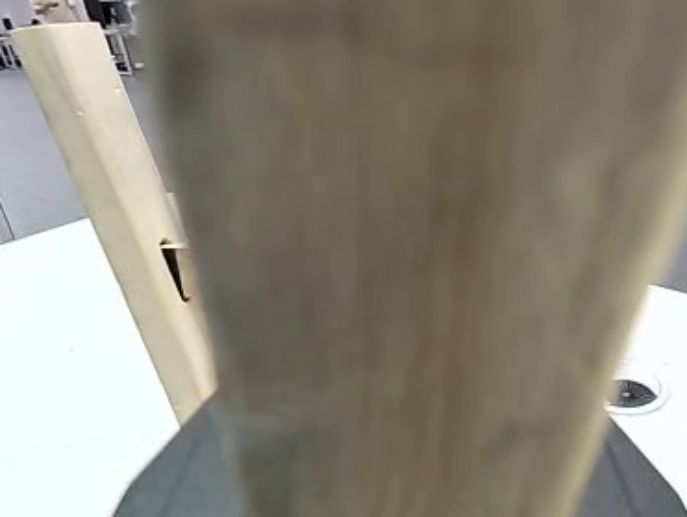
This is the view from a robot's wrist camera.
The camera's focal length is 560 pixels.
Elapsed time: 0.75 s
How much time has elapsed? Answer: The elapsed time is 0.75 s.
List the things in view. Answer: Wooden pieces, white tabletop, dark gripper fingers, round table fitting, grey floor
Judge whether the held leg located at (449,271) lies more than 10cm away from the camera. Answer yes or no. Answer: no
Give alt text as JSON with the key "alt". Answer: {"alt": "Close-up of a blurry wooden piece in front of another wooden piece with a slot, over a white table"}
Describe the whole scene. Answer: A blurry wooden piece fills the middle of the view, very close to the camera, with dark gripper fingers at the bottom. To the left, another pale wooden piece with a dark opening leans at an angle. Behind them are a white tabletop and a grey floor.
